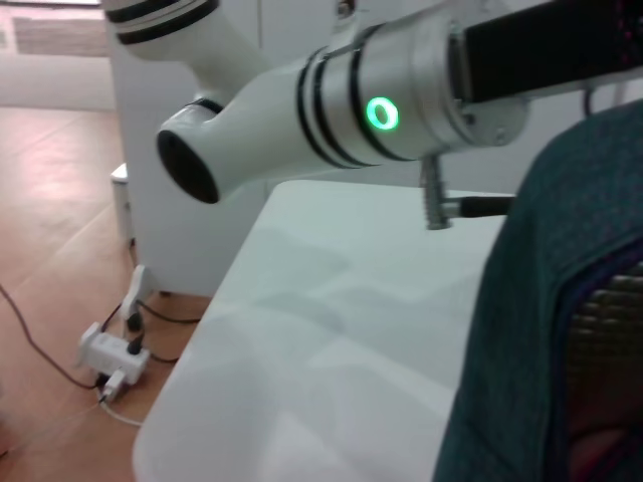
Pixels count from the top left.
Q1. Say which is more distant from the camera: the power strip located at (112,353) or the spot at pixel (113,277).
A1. the spot at pixel (113,277)

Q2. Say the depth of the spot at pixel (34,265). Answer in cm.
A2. approx. 180.9 cm

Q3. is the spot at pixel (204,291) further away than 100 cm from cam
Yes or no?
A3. yes

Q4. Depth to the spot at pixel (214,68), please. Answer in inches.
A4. approx. 14.2 in

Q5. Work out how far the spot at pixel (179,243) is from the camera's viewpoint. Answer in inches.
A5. approx. 61.7 in

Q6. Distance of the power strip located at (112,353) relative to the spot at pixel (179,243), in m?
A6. approx. 0.335 m

